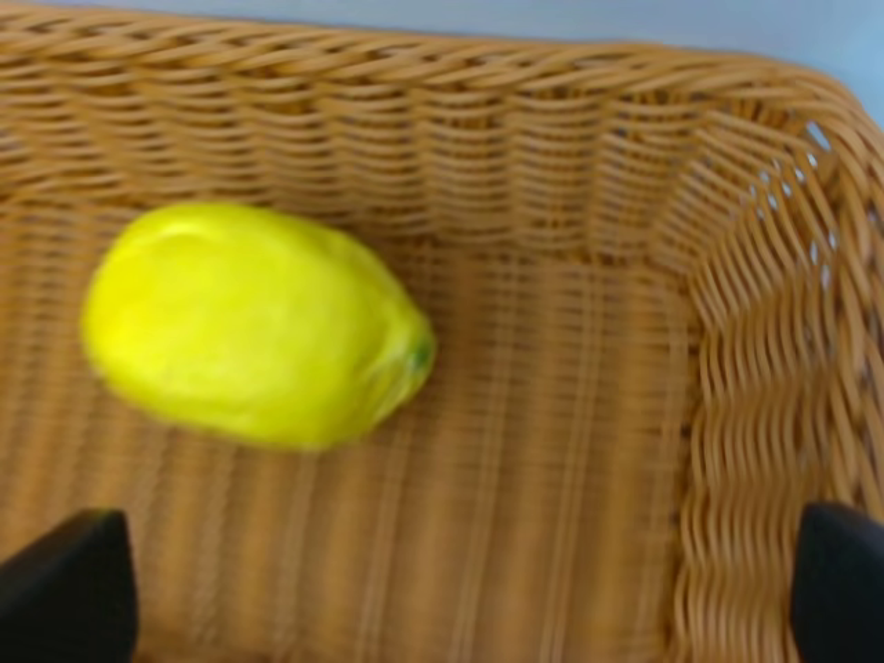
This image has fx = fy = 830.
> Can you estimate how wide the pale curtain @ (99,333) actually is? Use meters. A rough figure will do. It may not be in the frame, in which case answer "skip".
skip
